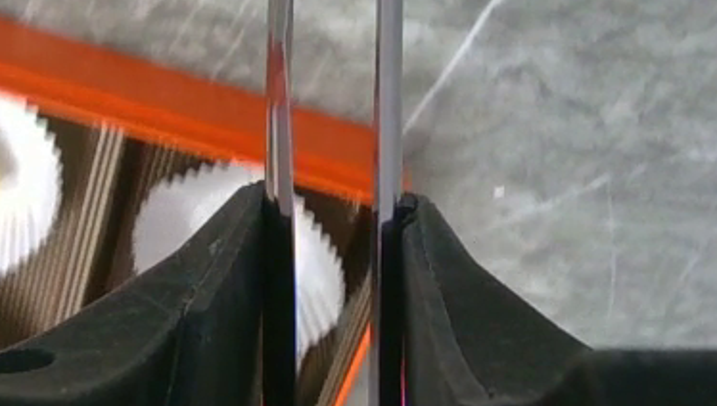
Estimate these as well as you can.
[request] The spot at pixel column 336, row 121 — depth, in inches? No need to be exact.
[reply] 13 in
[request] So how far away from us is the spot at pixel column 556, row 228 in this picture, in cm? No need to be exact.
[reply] 36 cm
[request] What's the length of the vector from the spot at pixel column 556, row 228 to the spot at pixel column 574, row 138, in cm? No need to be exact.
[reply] 4 cm
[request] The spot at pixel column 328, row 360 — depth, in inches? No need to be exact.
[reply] 13 in
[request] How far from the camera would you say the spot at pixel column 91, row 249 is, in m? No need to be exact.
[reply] 0.30 m
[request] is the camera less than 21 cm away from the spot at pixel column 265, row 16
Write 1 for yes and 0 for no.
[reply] 0
